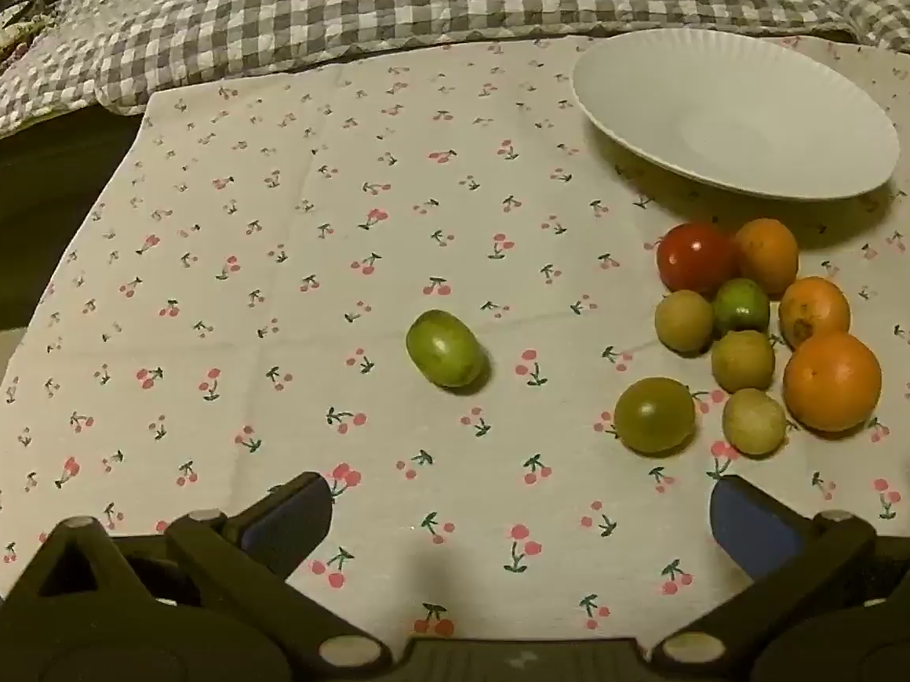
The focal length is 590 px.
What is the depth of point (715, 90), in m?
0.37
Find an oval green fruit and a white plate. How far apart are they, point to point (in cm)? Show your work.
Oval green fruit: at (443, 347), depth ≈ 23.4 cm
White plate: at (726, 110), depth ≈ 36.9 cm
Offset across the image ≈ 24.0 cm
Depth offset = 36.9 − 23.4 = 13.5 cm
Distance = √(offset across the image² + depth offset²) = √(24.0² + 13.5²) = 27.5 cm
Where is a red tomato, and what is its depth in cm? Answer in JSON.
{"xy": [696, 255], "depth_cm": 25.5}
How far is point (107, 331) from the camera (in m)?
0.27
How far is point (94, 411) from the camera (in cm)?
23.9
